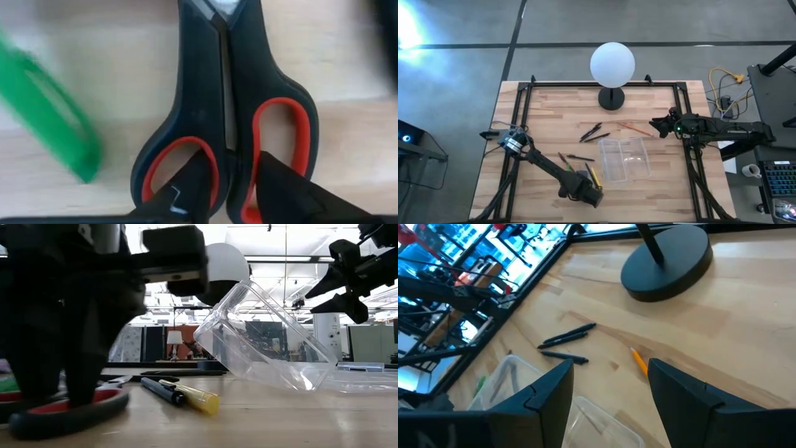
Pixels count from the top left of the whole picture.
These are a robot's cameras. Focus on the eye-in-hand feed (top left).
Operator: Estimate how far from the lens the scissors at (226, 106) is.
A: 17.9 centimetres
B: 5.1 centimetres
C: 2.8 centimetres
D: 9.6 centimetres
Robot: D: 9.6 centimetres
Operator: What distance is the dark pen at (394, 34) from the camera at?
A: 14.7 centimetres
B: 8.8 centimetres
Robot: B: 8.8 centimetres
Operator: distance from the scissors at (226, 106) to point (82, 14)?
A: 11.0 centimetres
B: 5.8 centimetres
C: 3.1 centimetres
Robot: B: 5.8 centimetres
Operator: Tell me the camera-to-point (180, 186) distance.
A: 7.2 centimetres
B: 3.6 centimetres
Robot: A: 7.2 centimetres
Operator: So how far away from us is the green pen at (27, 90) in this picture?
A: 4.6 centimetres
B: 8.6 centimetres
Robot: B: 8.6 centimetres
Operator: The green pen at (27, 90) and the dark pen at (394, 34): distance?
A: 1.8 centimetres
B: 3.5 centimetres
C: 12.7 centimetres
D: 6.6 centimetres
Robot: C: 12.7 centimetres
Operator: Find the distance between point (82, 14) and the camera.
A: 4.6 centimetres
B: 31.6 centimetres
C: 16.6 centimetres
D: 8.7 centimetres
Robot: D: 8.7 centimetres
